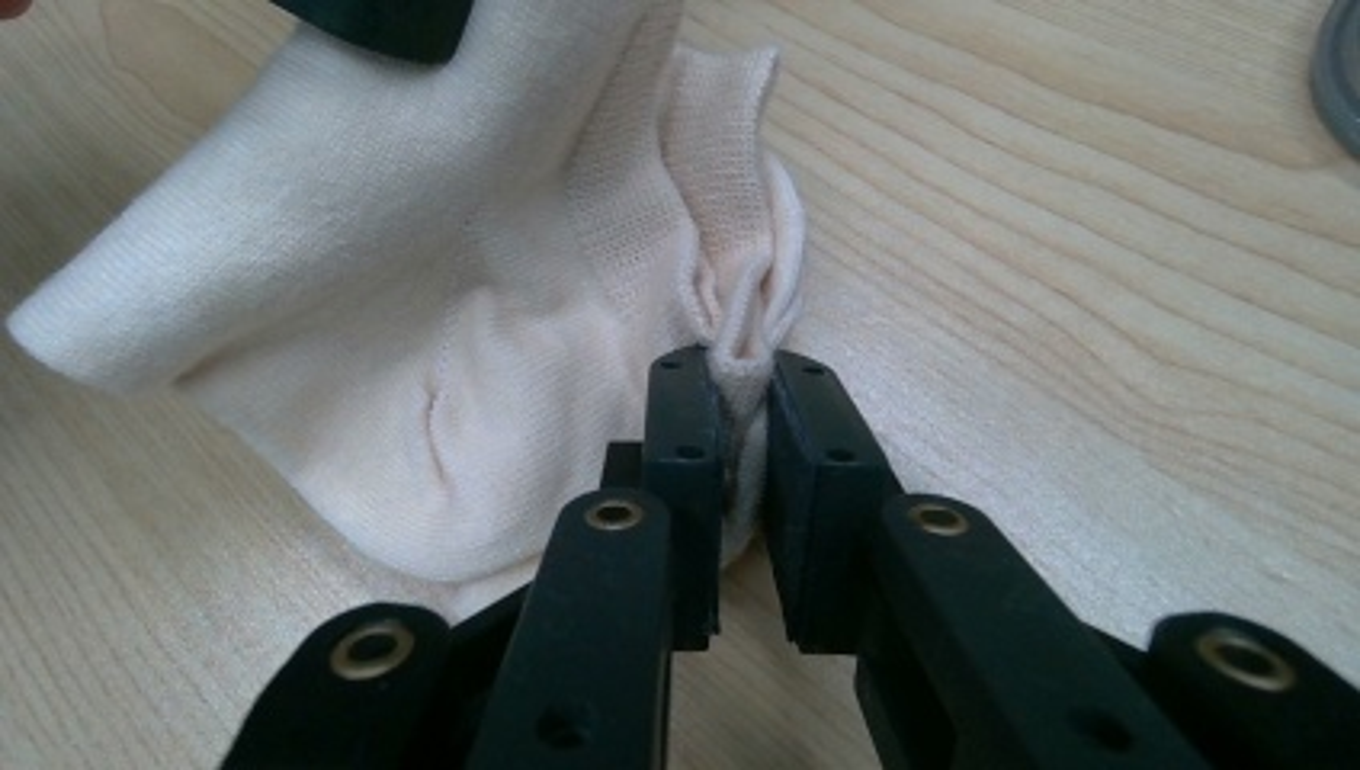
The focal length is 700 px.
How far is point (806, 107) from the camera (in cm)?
15.0
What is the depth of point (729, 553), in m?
0.095
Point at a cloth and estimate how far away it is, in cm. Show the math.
Pixel: (408, 271)
Endpoints: (407, 65), (407, 569)
Size in pixels = 569 − 65 = 504 px
Real size ≈ 6.4 cm
Depth = focal length × real size / size in pixels = 700 × 6.4 / 504 = 8.9 cm
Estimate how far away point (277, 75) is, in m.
0.078
